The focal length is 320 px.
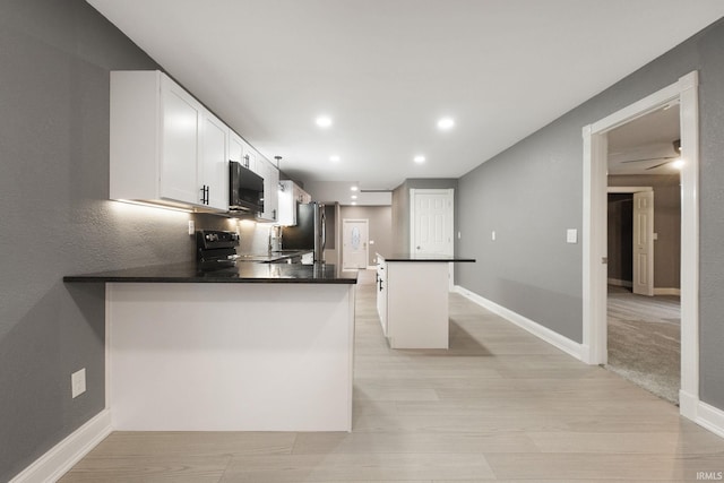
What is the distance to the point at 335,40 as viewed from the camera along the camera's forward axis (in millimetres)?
1997

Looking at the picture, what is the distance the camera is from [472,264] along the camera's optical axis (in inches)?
230

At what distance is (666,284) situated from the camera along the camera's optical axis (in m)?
6.28

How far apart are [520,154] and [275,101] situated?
312 centimetres

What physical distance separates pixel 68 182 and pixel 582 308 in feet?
12.5

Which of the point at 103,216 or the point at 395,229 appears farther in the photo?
the point at 395,229

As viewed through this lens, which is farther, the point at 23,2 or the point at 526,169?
the point at 526,169

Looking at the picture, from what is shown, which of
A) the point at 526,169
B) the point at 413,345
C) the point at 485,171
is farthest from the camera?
the point at 485,171

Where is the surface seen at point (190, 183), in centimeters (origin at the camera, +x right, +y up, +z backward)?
(-118, 40, -219)

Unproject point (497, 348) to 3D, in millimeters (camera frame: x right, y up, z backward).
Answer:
(1361, -1082, -3199)

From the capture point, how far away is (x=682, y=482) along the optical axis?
1.44 meters

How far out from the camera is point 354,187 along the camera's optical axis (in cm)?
707

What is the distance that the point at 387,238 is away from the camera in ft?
37.5

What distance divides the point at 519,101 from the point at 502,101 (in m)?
0.15

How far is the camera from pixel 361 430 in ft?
6.00

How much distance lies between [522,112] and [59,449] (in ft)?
13.5

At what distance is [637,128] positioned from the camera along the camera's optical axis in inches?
142

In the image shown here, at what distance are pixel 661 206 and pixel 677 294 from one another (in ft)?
5.70

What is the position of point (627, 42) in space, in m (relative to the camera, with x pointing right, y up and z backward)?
(1.69, 1.27, -2.02)

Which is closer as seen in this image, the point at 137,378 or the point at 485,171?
the point at 137,378

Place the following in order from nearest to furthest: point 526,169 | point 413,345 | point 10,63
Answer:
point 10,63 < point 413,345 < point 526,169

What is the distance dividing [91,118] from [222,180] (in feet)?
3.57

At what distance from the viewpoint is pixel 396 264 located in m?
3.23
